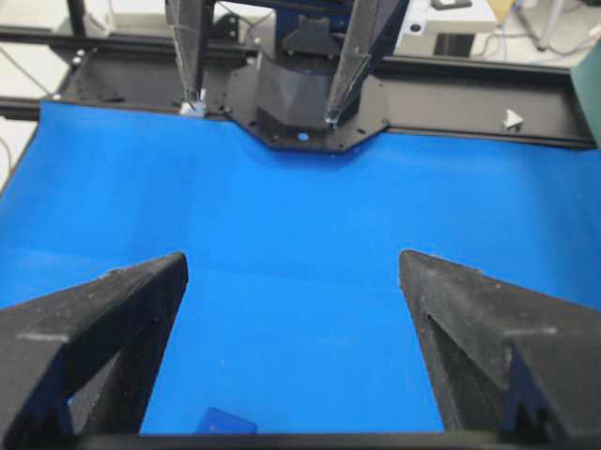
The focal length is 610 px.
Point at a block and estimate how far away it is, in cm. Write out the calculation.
Location: (226, 423)
Endpoints: (200, 421), (249, 420)
Apparent size = √((249 - 200)² + (421 - 420)²) = 49 px
Physical size ≈ 3.6 cm
Distance from the camera = focal length × physical size / apparent size = 610 × 3.6 / 49 = 44.8 cm
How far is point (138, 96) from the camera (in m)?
0.774
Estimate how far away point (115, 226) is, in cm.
61.0
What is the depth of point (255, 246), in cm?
60.6
